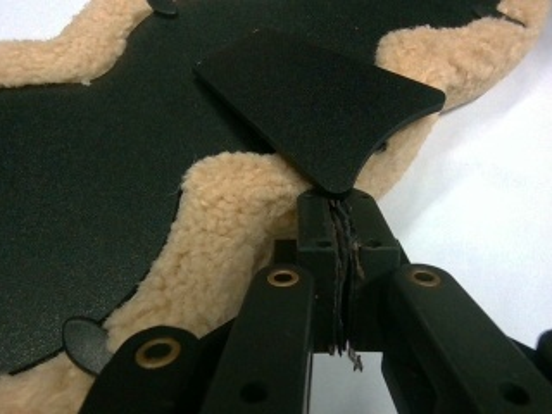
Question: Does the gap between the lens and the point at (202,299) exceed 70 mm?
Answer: Yes.

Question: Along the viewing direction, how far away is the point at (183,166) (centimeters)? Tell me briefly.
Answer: The point at (183,166) appears at a camera distance of 11.0 cm.

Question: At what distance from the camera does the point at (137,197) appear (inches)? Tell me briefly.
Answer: From the viewpoint of this photo, the point at (137,197) is 4.1 in away.

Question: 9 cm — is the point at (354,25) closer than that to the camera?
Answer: No.

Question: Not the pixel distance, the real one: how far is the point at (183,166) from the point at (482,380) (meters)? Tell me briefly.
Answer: distance from the point at (183,166) to the point at (482,380) is roughly 0.089 m

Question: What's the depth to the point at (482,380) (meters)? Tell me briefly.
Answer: The depth of the point at (482,380) is 0.047 m.

